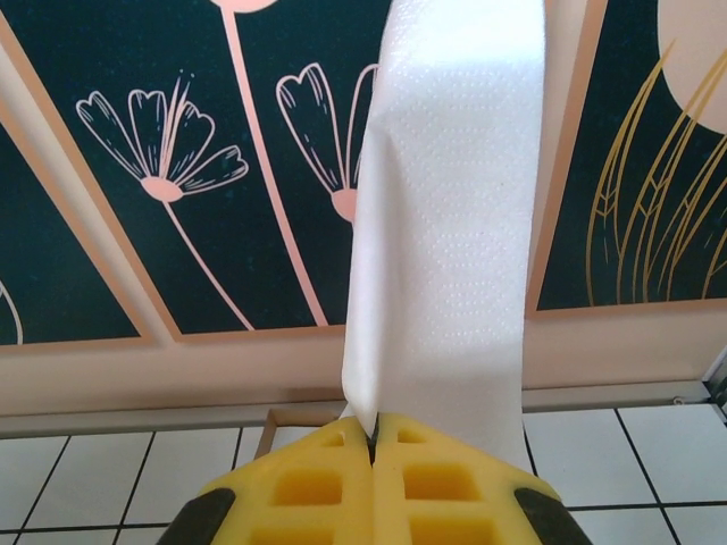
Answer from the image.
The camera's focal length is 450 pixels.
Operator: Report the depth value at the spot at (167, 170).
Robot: 32.9 cm
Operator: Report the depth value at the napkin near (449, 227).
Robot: 12.3 cm
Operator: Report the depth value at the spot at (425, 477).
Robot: 7.0 cm
